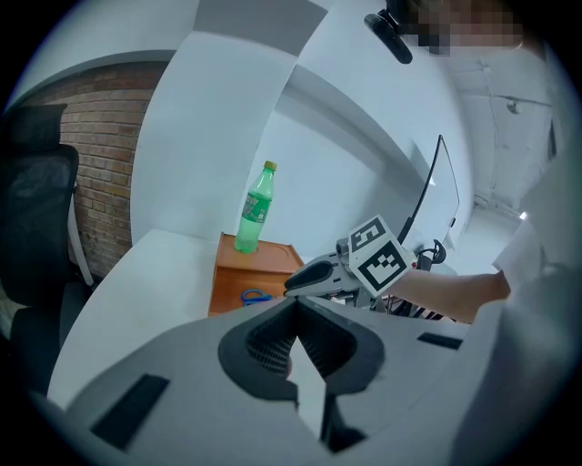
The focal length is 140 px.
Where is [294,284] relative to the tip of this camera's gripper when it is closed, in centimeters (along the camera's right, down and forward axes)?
(-0.4, 4.6, 13.6)

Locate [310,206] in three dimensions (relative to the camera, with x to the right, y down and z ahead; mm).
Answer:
(101, -135, 732)

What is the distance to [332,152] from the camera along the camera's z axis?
642 mm

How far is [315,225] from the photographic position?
793mm

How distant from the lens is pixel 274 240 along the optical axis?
0.752 m

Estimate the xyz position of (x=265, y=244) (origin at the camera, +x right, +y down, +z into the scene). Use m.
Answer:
(-0.087, 0.043, 0.439)

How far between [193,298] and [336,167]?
802mm

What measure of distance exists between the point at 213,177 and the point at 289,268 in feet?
1.186

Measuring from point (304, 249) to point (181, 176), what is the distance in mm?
719

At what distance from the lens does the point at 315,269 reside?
244 millimetres

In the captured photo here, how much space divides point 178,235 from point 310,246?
2.260 feet

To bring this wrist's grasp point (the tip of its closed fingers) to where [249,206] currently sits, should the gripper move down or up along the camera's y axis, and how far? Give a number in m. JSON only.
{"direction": "up", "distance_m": 0.112}

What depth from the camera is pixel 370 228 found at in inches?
6.92

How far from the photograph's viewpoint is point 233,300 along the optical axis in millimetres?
275

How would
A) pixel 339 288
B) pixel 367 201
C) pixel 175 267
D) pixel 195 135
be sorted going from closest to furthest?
1. pixel 339 288
2. pixel 175 267
3. pixel 195 135
4. pixel 367 201

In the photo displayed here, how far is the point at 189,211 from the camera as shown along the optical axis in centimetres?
39.4

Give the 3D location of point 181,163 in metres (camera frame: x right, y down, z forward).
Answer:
(-0.339, -0.209, 0.329)

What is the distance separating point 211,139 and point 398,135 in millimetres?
885

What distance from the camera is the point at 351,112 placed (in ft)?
1.637

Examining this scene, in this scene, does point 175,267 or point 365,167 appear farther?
point 365,167

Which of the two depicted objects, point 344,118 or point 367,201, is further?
point 367,201

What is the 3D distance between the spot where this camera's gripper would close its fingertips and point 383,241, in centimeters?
10.7

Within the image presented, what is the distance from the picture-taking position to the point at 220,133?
0.332m

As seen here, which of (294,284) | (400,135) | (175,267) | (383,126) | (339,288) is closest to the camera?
(339,288)

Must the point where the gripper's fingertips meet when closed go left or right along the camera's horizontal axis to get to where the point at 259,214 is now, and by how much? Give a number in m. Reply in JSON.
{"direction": "left", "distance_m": 0.084}

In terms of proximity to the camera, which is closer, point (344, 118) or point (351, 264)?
point (351, 264)

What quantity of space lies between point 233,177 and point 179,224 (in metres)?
0.250
